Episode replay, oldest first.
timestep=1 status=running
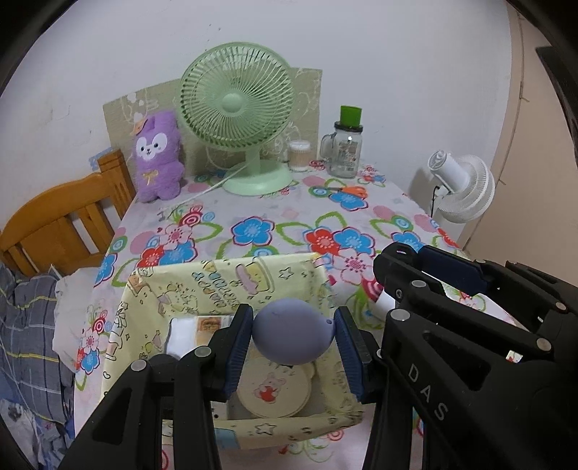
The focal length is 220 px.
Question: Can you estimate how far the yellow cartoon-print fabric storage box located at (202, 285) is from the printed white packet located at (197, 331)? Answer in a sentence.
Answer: Taking depth into account, the printed white packet located at (197, 331) and the yellow cartoon-print fabric storage box located at (202, 285) are 0.055 metres apart.

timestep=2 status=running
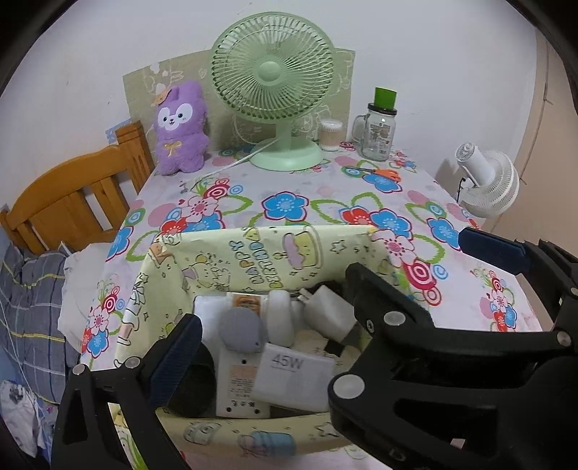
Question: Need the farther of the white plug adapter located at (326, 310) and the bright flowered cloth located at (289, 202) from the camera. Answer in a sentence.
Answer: When the white plug adapter located at (326, 310) and the bright flowered cloth located at (289, 202) are compared by camera distance, the farther is the bright flowered cloth.

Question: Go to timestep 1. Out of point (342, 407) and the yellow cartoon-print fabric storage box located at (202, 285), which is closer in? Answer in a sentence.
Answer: Between the yellow cartoon-print fabric storage box located at (202, 285) and point (342, 407), the nearer to the camera turns out to be point (342, 407).

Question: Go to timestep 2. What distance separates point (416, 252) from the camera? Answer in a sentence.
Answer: The depth of point (416, 252) is 0.291 metres.

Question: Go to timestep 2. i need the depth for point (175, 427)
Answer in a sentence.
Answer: Point (175, 427) has a depth from the camera of 0.079 metres.

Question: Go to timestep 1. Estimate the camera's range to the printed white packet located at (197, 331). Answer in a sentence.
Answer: Relative to the camera, the printed white packet located at (197, 331) sits at a depth of 0.217 metres.

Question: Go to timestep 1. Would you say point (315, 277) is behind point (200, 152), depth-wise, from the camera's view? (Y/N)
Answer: N.

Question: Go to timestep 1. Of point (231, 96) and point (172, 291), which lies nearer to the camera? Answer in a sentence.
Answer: Between point (231, 96) and point (172, 291), the lens is nearest to point (172, 291).

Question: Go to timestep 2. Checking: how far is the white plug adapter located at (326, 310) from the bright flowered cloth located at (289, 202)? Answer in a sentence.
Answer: As the crow flies, the white plug adapter located at (326, 310) to the bright flowered cloth located at (289, 202) is 0.224 metres.

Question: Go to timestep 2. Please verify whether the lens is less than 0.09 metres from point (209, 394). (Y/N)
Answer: N.

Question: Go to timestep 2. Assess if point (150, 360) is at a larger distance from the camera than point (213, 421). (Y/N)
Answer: N.

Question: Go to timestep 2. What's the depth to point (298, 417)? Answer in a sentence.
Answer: The estimated depth of point (298, 417) from the camera is 0.107 metres.

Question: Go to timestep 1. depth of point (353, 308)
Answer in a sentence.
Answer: Point (353, 308) sits 0.274 metres from the camera.

